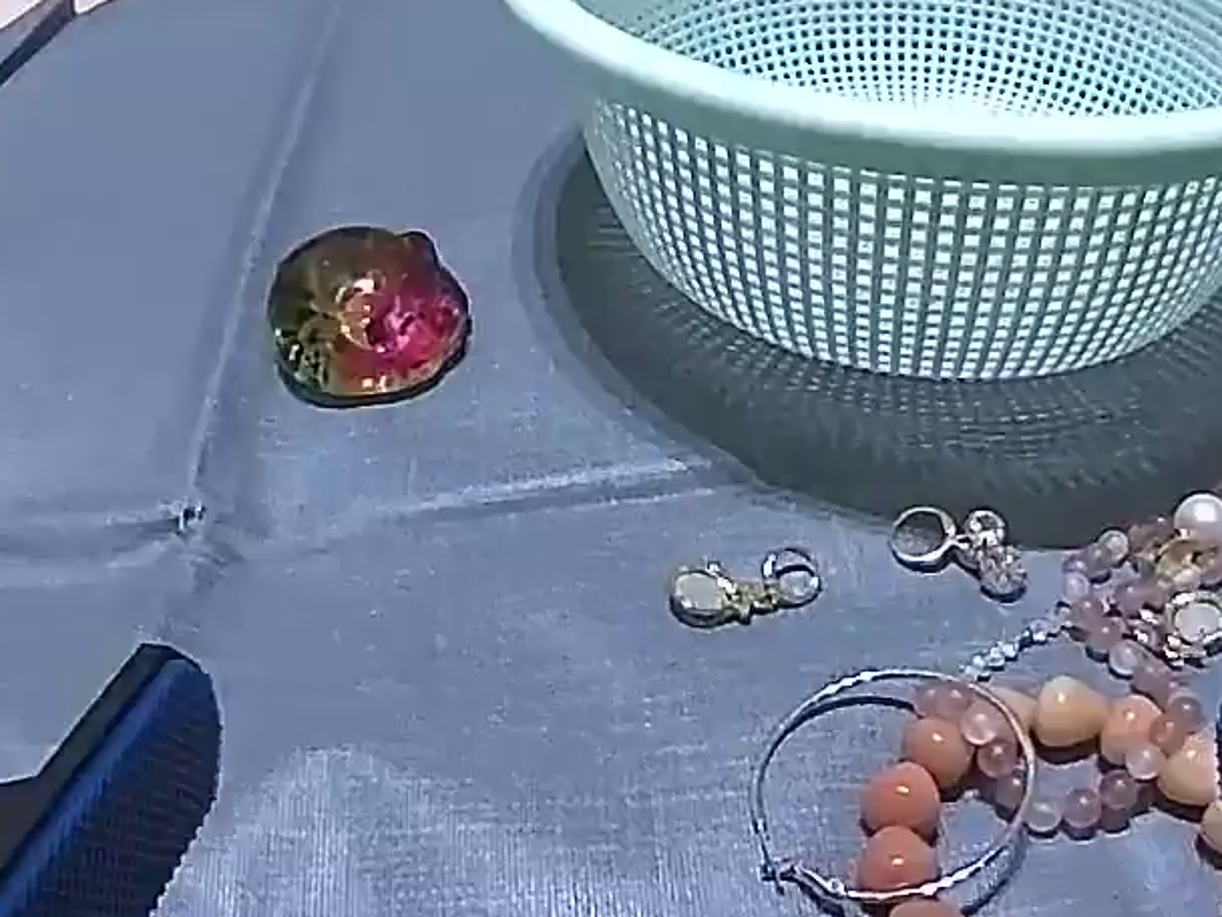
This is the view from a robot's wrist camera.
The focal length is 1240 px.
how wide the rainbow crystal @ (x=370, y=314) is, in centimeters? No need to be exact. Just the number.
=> 5
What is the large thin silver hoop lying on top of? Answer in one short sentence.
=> The silver hoop is lying over some of the orange and pink beads on the blue-grey cloth.
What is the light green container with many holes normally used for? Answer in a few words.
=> Draining or rinsing food
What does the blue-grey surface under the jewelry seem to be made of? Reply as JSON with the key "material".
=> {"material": "fabric"}
